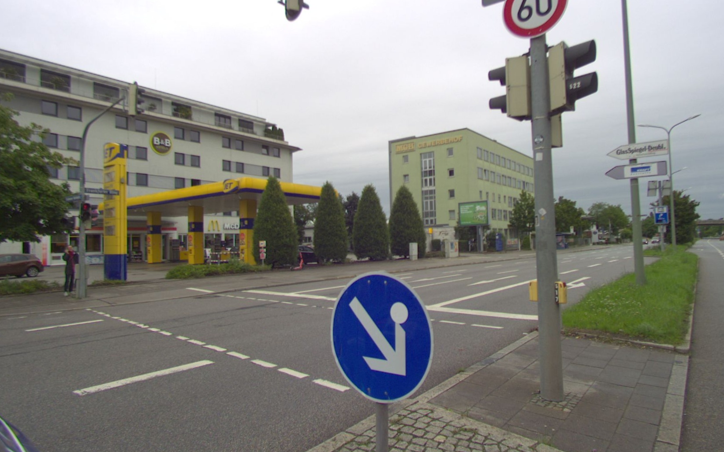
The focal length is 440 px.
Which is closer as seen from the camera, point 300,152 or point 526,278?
point 526,278

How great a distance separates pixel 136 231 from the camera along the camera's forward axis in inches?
1777

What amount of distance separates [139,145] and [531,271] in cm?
4059

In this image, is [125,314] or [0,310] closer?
[125,314]

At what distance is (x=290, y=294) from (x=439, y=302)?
5.71 meters

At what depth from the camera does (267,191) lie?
2620 cm

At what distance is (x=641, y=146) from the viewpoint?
32.5ft

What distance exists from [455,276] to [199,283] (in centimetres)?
1198

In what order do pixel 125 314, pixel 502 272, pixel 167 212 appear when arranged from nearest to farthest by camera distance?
1. pixel 125 314
2. pixel 502 272
3. pixel 167 212

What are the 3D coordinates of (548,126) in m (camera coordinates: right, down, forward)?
(1.70, -0.88, 3.99)

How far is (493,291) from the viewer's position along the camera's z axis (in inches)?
527

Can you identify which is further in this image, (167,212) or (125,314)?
(167,212)

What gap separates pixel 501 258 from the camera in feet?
144

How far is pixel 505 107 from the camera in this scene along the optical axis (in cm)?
441

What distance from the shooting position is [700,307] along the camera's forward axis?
8.20 m

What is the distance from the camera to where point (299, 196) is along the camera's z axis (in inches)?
1206

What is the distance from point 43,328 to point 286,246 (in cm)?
1587

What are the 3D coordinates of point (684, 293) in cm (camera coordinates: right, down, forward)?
(676, 137, 914)

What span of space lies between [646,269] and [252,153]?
52.6 metres

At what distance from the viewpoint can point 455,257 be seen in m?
41.5

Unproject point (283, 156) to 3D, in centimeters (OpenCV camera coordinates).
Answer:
(-1095, -946, 6140)

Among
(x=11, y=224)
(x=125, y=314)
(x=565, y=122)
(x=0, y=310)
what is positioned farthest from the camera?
(x=11, y=224)

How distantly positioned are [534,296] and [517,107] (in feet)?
28.6
